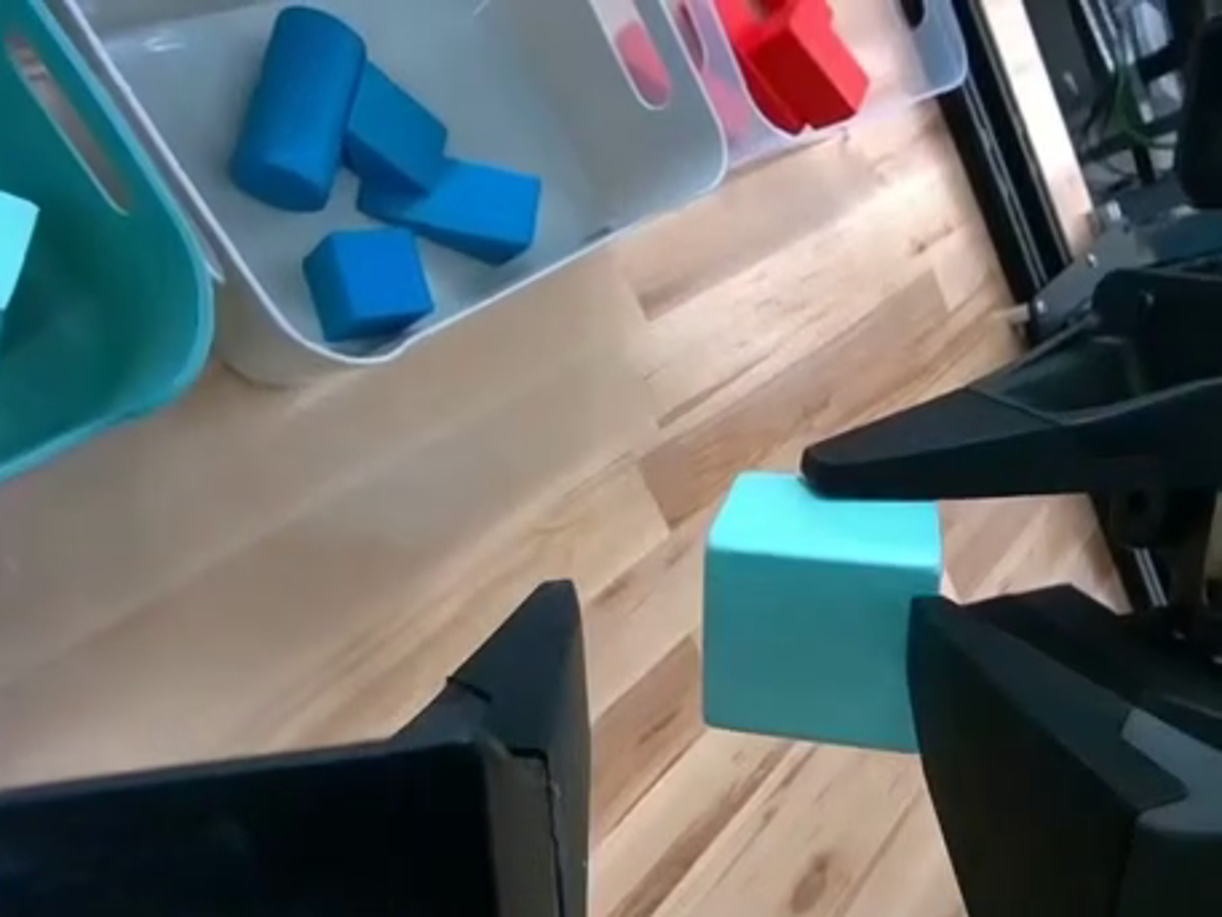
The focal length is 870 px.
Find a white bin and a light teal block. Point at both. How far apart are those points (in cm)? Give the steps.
White bin: at (506, 62), depth ≈ 37.2 cm
Light teal block: at (822, 565), depth ≈ 12.4 cm
Offset in the image plane ≈ 22.5 cm
Depth offset = 37.2 - 12.4 = 24.8 cm
Straight-line distance = sqrt(offset in the image plane^2 + depth offset^2) = sqrt(22.5^2 + 24.8^2) = 33.5 cm
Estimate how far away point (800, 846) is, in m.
0.445
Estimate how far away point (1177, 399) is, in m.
0.139
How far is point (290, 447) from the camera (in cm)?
30.3
